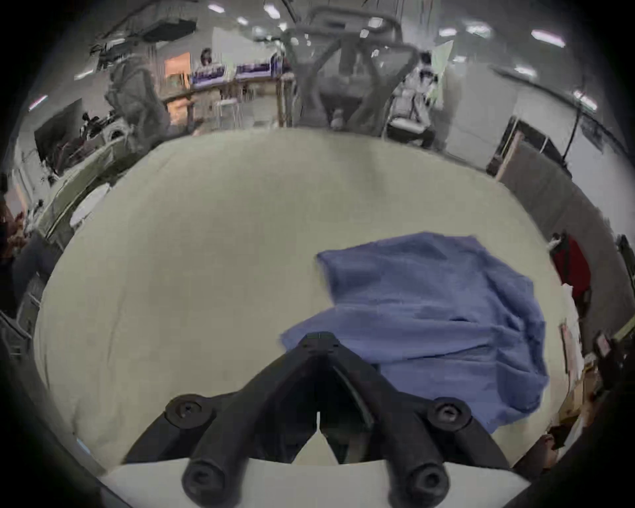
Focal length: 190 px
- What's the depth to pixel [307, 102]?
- 68.0 centimetres.
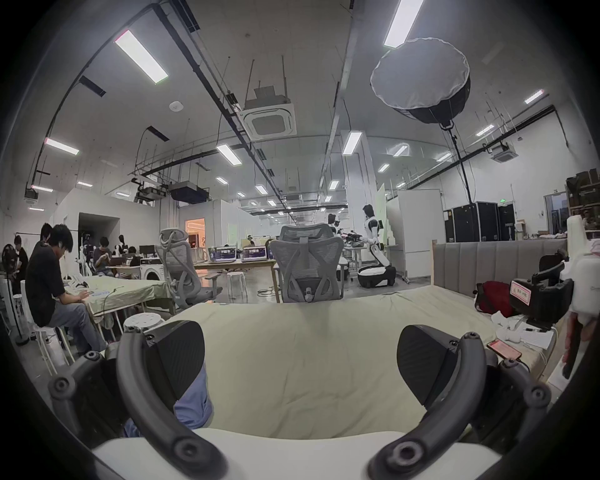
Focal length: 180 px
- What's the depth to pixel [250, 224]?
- 834.6 centimetres.
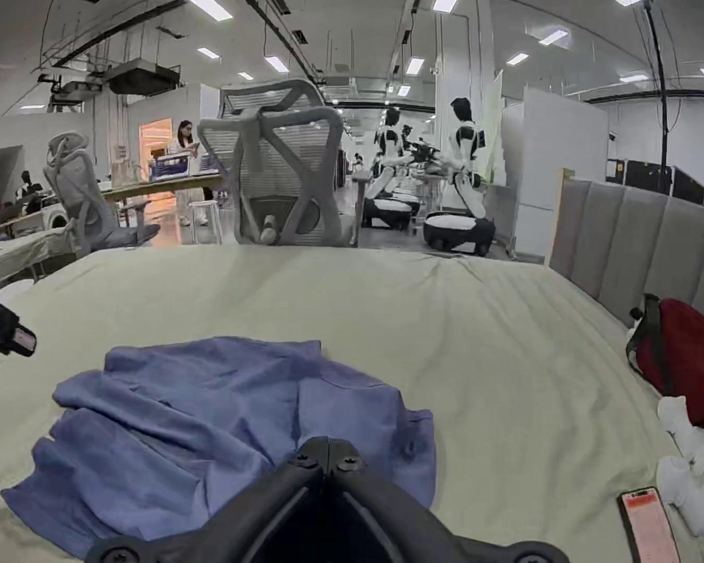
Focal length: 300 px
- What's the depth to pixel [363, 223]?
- 367.1 centimetres.
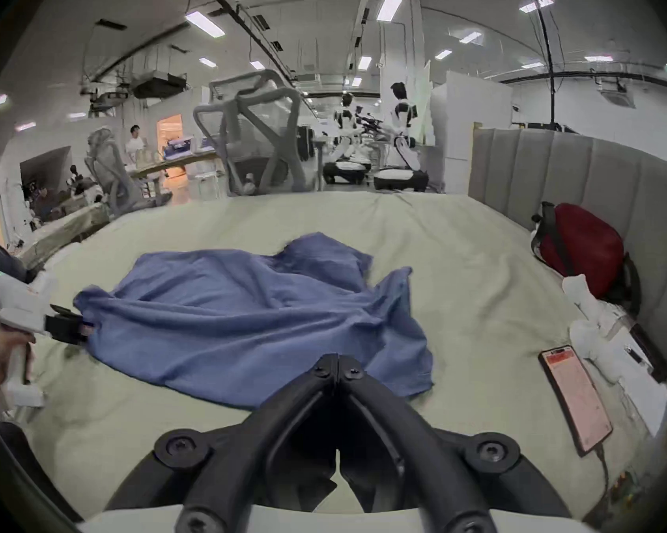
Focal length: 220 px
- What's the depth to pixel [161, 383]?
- 19.4 centimetres.
